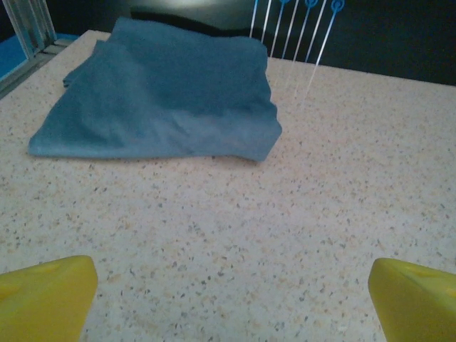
Question: Distance and direction, both horizontal and vertical, from the gripper's aim to the blue cloth at pixel <162, 90>? [centimeters]
Answer: Left by 6.5 centimeters / up by 2.3 centimeters.

Question: if the hand moves 30 centimeters straight ahead, does it still fall short of the blue cloth at pixel <162, 90>
Return a boolean.
Answer: False

